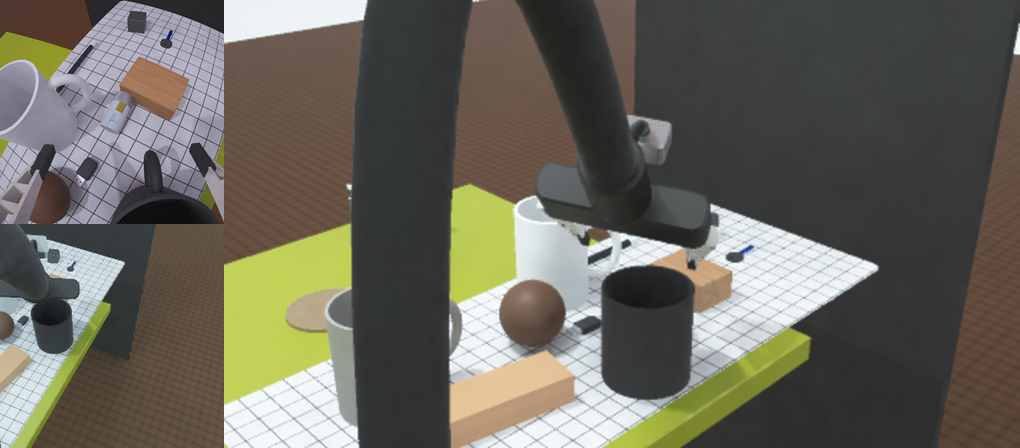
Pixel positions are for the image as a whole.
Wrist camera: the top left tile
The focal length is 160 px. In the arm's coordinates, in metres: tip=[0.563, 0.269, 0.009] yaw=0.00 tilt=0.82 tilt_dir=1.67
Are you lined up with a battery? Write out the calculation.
Battery: pixel (117, 112)
Going straight down, the gripper lands at: (127, 159)
Error right in the picture ≈ -0.010 m
Error up in the picture ≈ 0.054 m
Picture right, in the arm's axes = (cos(yaw), sin(yaw)) = (cos(0.00), sin(0.00)) = (1.000, 0.000)
Picture up, in the arm's axes = (-sin(yaw), cos(yaw)) = (0.000, 1.000)
Move = error right × picture right + error up × picture up = -0.010 × (1.000, 0.000) + 0.054 × (0.000, 1.000) = (-0.010, 0.054) m
New position = tip + move = (0.563, 0.269) + (-0.010, 0.054) = (0.553, 0.323) m
Length of the move = √((-0.010)² + 0.054²) = 0.055 m
Lined up (within 0.02 m)? 0.055 ≥ 0.02, so no
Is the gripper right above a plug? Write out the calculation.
Plug: pixel (85, 171)
Going straight down, the gripper lands at: (127, 159)
Error right in the picture ≈ -0.051 m
Error up in the picture ≈ -0.015 m
Picture right, in the arm's axes = (cos(yaw), sin(yaw)) = (cos(0.00), sin(0.00)) = (1.000, 0.000)
Picture up, in the arm's axes = (-sin(yaw), cos(yaw)) = (0.000, 1.000)
Move = error right × picture right + error up × picture up = -0.051 × (1.000, 0.000) + (-0.015) × (0.000, 1.000) = (-0.051, -0.015) m
New position = tip + move = (0.563, 0.269) + (-0.051, -0.015) = (0.512, 0.254) m
Length of the move = √((-0.051)² + (-0.015)²) = 0.053 m
Lined up (within 0.02 m)? 0.053 ≥ 0.02, so no
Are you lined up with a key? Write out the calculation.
Key: pixel (167, 41)
Going straight down, the gripper lands at: (127, 159)
Error right in the picture ≈ 0.079 m
Error up in the picture ≈ 0.193 m
Picture right, in the arm's axes = (cos(yaw), sin(yaw)) = (cos(0.00), sin(0.00)) = (1.000, 0.000)
Picture up, in the arm's axes = (-sin(yaw), cos(yaw)) = (0.000, 1.000)
Move = error right × picture right + error up × picture up = 0.079 × (1.000, 0.000) + 0.193 × (0.000, 1.000) = (0.079, 0.193) m
New position = tip + move = (0.563, 0.269) + (0.079, 0.193) = (0.642, 0.462) m
Length of the move = √(0.079² + 0.193²) = 0.209 m
Lined up (within 0.02 m)? 0.209 ≥ 0.02, so no
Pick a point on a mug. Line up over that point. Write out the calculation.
Mug: pixel (161, 207)
Going straight down, the gripper lands at: (127, 159)
Error right in the picture ≈ 0.040 m
Error up in the picture ≈ -0.063 m
Picture right, in the arm's axes = (cos(yaw), sin(yaw)) = (cos(0.00), sin(0.00)) = (1.000, 0.000)
Picture up, in the arm's axes = (-sin(yaw), cos(yaw)) = (0.000, 1.000)
Move = error right × picture right + error up × picture up = 0.040 × (1.000, 0.000) + (-0.063) × (0.000, 1.000) = (0.040, -0.063) m
New position = tip + move = (0.563, 0.269) + (0.040, -0.063) = (0.603, 0.206) m
Length of the move = √(0.040² + (-0.063)²) = 0.075 m
Already lined up (within 0.02 m)? 0.075 ≥ 0.02, so no
